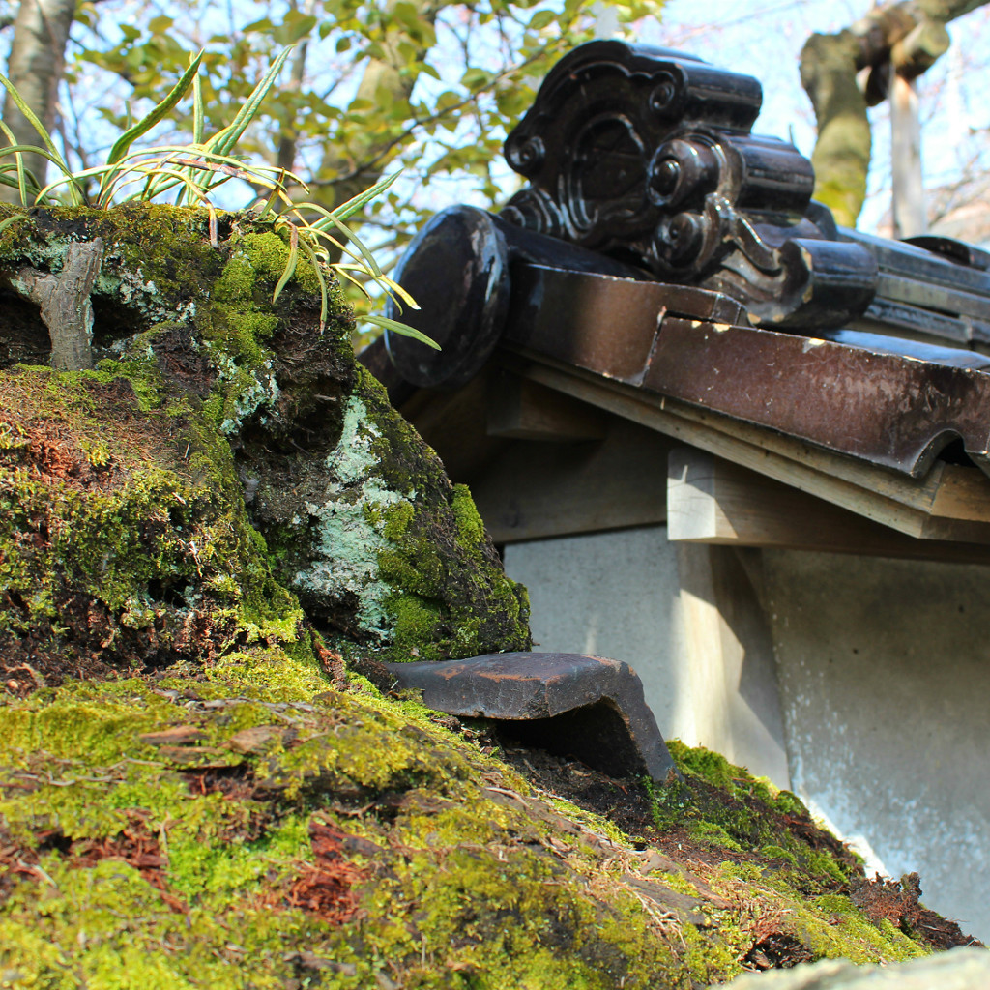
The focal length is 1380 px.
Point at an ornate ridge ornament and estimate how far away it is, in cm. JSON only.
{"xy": [684, 183], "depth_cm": 132.2}
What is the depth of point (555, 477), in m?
1.618
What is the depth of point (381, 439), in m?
0.945
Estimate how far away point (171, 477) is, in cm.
79.6
